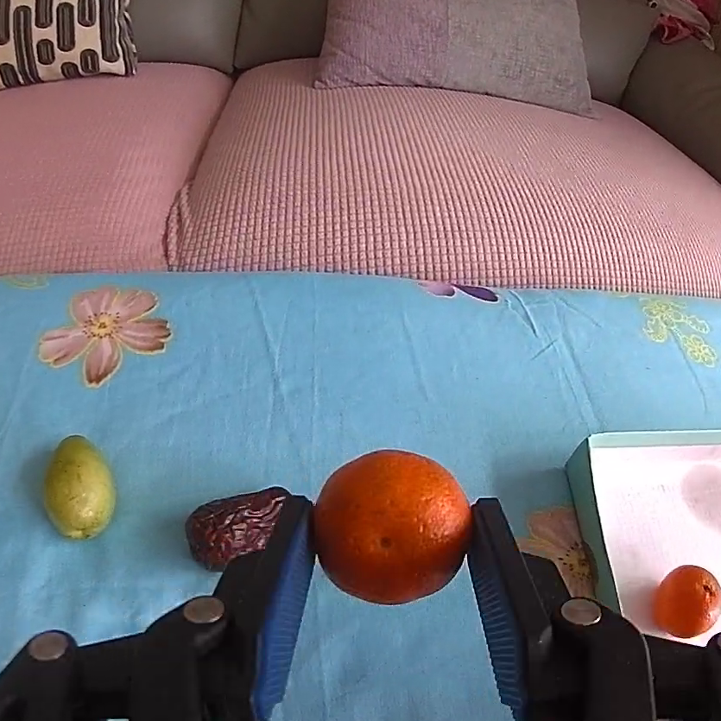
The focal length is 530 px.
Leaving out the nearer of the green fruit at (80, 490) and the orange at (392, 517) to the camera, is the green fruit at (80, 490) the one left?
yes
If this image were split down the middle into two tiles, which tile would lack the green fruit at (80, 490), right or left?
right
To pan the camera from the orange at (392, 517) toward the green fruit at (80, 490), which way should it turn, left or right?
left
